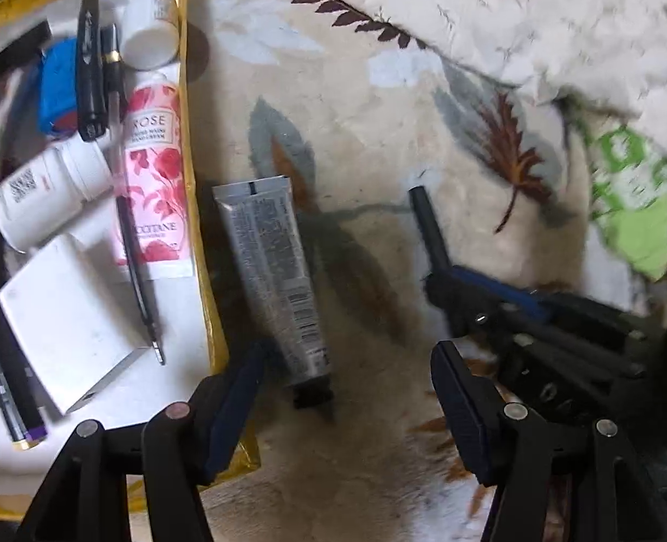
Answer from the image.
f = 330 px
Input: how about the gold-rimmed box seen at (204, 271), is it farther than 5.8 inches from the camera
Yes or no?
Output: No
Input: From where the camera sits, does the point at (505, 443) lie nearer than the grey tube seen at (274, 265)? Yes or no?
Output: Yes
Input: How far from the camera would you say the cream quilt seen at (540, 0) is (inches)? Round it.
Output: 7 inches
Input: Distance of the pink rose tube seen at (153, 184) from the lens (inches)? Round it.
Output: 5 inches
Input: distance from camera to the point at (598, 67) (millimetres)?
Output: 169 millimetres
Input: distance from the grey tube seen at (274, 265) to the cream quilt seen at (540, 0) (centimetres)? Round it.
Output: 32 centimetres
